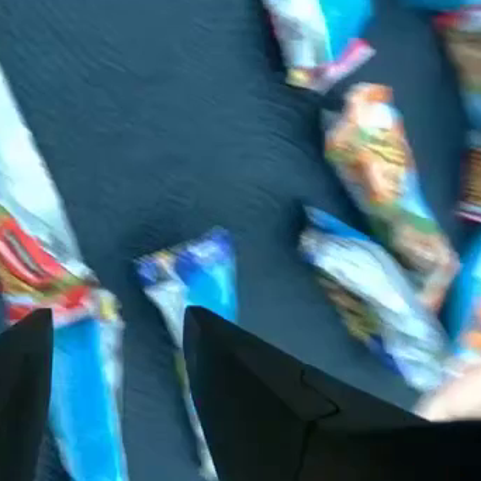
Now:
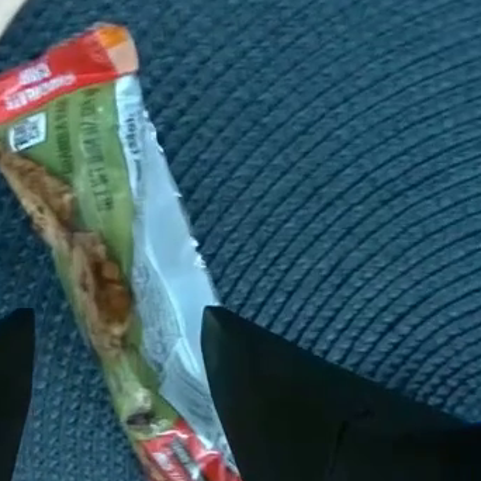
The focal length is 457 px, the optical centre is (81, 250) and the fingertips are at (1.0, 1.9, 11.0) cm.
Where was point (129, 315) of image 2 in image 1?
out of view
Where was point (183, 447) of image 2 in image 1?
[13, 236]
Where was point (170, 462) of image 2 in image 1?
[6, 248]
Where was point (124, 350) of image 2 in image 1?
out of view
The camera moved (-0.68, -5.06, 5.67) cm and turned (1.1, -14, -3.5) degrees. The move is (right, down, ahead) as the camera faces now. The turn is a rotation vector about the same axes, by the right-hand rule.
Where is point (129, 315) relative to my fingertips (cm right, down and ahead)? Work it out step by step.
Match in image 1: out of view, so can't triangulate
Depth by eye ≈ 10.9 cm
Right of the camera = (x - centre x) * depth / focal length = (129 - 81) * 10.9 / 457 = 1.1 cm
Down from the camera = (y - centre y) * depth / focal length = (315 - 250) * 10.9 / 457 = 1.6 cm
Offset = (right, down, depth) - fingertips = (1.1, 1.6, 10.9) - (1.0, 1.9, 11.0) = (0.1, -0.3, -0.1) cm
Between the fingers? yes
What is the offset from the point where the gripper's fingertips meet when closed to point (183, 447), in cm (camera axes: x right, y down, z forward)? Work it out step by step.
Match in image 1: (13, 236)
Lens distortion: small
With the camera's turn undone = (13, 236) rotated by (-1.1, 14, 3.5) degrees = (126, 244)
Parallax in y = 244 - 447 = -203 px
Pixels from centre = 244 - 250 = -6 px
Depth = (focal length * move down - pixels from centre * move ahead) / parallax = (457 * (-5.06) - (-6) * 5.67) / (-203) = (-2312.42 - (-34.02)) / (-203) = -2278.4 / (-203) = 11.2 cm
Right of the camera = (x - centre x) * depth / focal length = (183 - 81) * 11.2 / 457 = 2.5 cm
Down from the camera = (y - centre y) * depth / focal length = (447 - 250) * 11.2 / 457 = 4.8 cm
Offset = (right, down, depth) - fingertips = (2.5, 4.8, 11.2) - (1.0, 1.9, 11.0) = (1.5, 2.9, 0.2) cm
Between the fingers? no
